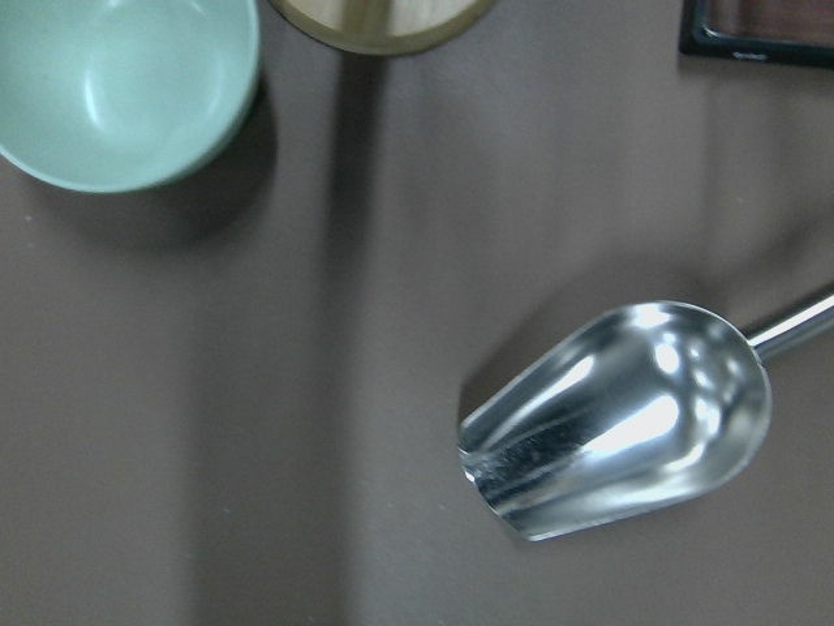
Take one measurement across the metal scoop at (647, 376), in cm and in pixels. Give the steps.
True size ≈ 9.5 cm
Edges: (626, 306), (685, 498)
Size in pixels = sqrt((685 - 626)^2 + (498 - 306)^2) = 201 px
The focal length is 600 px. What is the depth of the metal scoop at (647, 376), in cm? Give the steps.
Distance = focal length * true size / size in pixels = 600 * 9.5 / 201 = 28.4 cm
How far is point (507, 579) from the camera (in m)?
0.321
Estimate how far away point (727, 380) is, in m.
0.280
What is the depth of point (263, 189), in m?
0.315
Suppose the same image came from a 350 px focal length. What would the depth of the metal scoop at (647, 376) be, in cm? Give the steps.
Distance = focal length * true size / size in pixels = 350 * 9.5 / 201 = 16.5 cm
